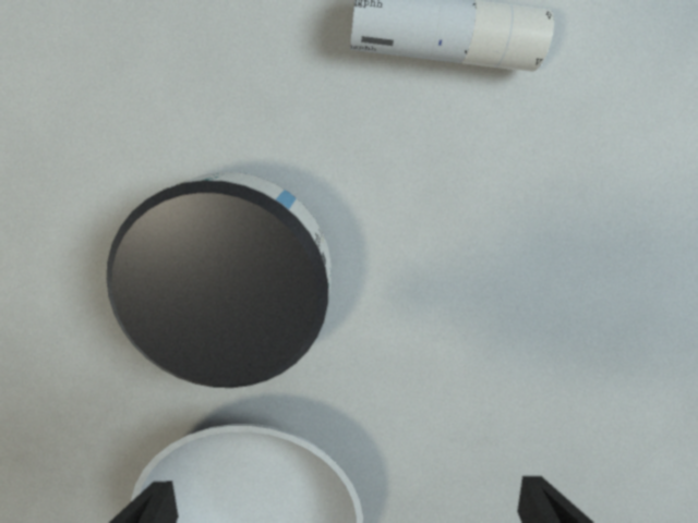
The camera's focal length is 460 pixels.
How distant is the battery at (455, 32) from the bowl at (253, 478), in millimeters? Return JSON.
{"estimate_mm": 222}
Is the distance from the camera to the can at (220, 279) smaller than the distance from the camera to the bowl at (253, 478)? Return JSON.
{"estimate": true}
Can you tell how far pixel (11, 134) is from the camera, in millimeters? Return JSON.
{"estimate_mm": 190}
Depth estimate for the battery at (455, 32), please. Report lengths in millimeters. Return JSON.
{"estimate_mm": 161}
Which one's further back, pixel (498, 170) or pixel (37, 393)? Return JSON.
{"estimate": "pixel (37, 393)"}
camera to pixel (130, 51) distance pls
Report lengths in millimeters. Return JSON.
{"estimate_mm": 181}
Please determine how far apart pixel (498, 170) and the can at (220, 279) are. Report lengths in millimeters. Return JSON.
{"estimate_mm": 122}
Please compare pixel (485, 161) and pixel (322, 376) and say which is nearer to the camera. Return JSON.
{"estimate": "pixel (485, 161)"}
